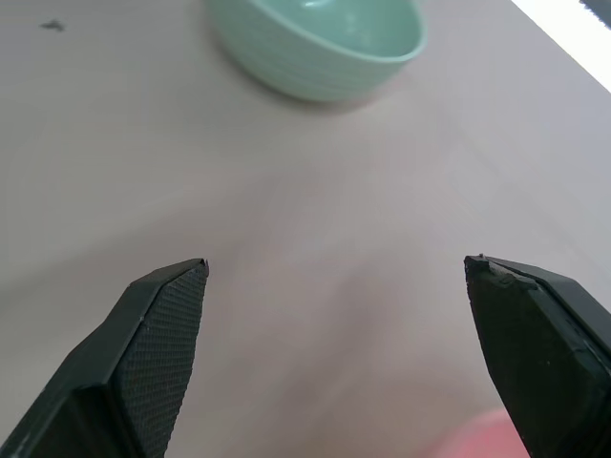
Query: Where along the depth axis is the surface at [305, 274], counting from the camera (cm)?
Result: The camera is 17.3 cm from the surface at [305, 274].
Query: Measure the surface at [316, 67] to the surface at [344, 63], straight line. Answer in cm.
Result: ~1.4 cm
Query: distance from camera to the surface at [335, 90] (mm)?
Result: Close to 204 mm.
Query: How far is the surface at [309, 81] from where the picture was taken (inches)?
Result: Looks like 7.7 in.
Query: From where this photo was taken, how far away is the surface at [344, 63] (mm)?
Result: Maybe 182 mm.
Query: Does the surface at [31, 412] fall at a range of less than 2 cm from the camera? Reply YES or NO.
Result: NO.
